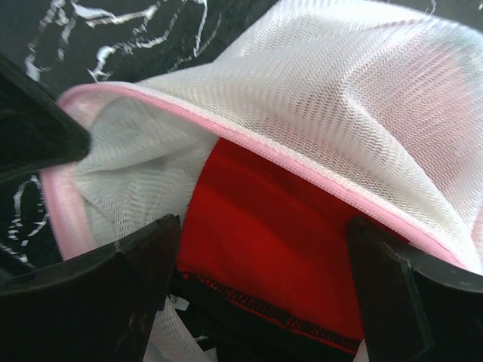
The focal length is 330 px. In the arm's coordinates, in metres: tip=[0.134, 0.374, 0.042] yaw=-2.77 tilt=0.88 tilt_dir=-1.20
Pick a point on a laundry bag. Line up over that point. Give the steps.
Laundry bag: at (357, 112)
Spot straight below the gripper: (261, 223)
Error right in the image: about 0.034 m
Error up in the image: about 0.040 m
Image right, in the arm's axes = (cos(yaw), sin(yaw)) = (cos(-2.77), sin(-2.77)) = (-0.932, -0.363)
Image up, in the arm's axes = (-sin(yaw), cos(yaw)) = (0.363, -0.932)
Move = error right * image right + error up * image up = 0.034 * (-0.932, -0.363) + 0.040 * (0.363, -0.932) = (-0.017, -0.050) m
New position = tip + move = (0.134, 0.374) + (-0.017, -0.050) = (0.117, 0.324) m
Distance to move = sqrt((-0.017)^2 + (-0.050)^2) = 0.053 m
Already lined up (within 0.02 m)? 0.053 >= 0.02, so no
